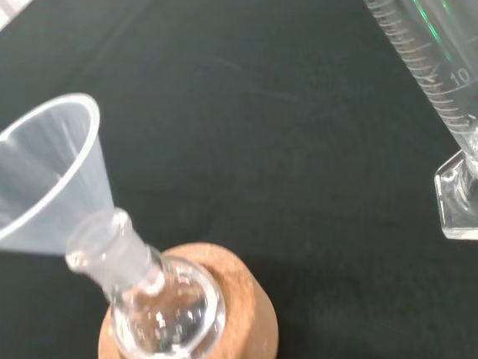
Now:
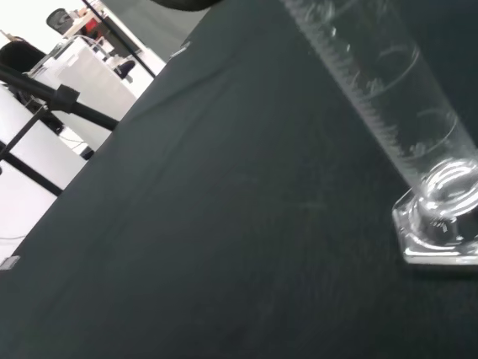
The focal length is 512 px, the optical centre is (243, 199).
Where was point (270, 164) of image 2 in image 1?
[249, 56]
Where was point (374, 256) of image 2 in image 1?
[338, 144]
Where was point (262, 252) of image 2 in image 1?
[243, 128]
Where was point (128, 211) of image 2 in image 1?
[93, 69]
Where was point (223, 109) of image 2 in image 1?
out of view
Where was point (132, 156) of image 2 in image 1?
[88, 15]
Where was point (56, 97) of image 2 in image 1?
out of view
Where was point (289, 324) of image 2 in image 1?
[267, 183]
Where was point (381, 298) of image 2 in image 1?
[341, 173]
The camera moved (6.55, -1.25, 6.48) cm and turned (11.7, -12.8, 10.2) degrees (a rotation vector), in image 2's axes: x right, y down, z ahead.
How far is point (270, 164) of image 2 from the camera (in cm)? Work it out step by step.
In image 1: (249, 56)
Lens distortion: small
Without the rotation = (249, 56) rotated by (-11.7, 12.8, -10.2) degrees = (347, 153)
Shift in x = 347 − 270 = 77 px
Pixels from centre = 347 − 243 = 104 px
Depth = (focal length × move right − pixels from centre × move ahead) / shift = (512 × 6.55 − 104 × 6.48) / 77 = (3353.6 − 673.92) / 77 = 2679.68 / 77 = 34.8 cm
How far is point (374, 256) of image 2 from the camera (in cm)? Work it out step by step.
In image 1: (338, 144)
Lens distortion: small
Without the rotation = (338, 144) rotated by (-11.7, 12.8, -10.2) degrees = (460, 221)
Shift in x = 460 − 374 = 86 px
Pixels from centre = 460 − 243 = 217 px
Depth = (focal length × move right − pixels from centre × move ahead) / shift = (512 × 6.55 − 217 × 6.48) / 86 = (3353.6 − 1406.16) / 86 = 1947.44 / 86 = 22.6 cm
